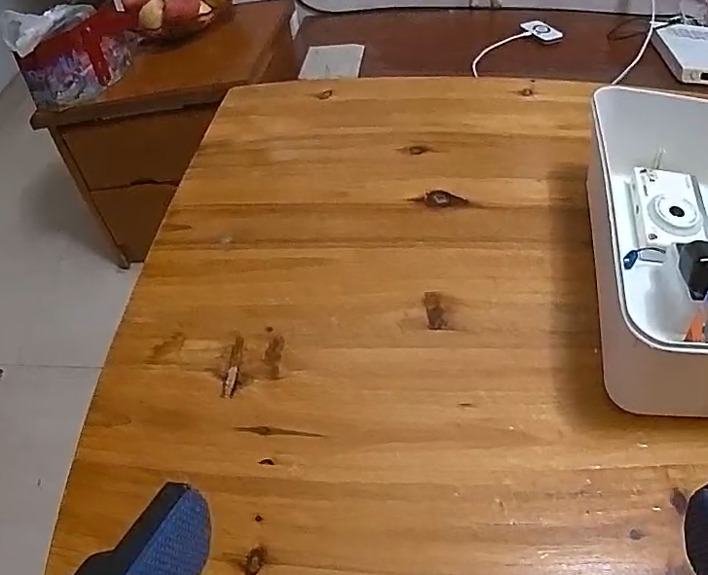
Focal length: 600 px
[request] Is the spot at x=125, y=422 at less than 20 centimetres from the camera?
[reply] no
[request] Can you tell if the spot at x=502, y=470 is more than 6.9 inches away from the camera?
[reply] yes
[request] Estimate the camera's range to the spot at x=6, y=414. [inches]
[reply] about 47.0 inches
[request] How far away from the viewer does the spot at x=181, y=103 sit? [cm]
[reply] about 102.7 centimetres
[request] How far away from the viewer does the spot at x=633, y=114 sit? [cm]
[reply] about 41.3 centimetres
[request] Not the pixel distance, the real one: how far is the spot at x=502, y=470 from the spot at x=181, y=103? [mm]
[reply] about 924 millimetres
